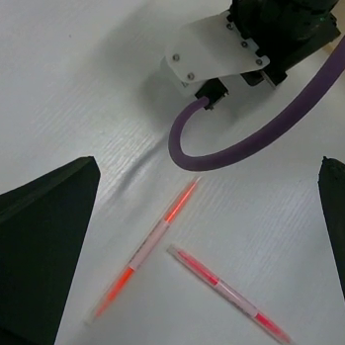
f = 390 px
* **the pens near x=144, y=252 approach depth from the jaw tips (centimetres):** 4.6
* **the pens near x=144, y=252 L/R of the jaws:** left
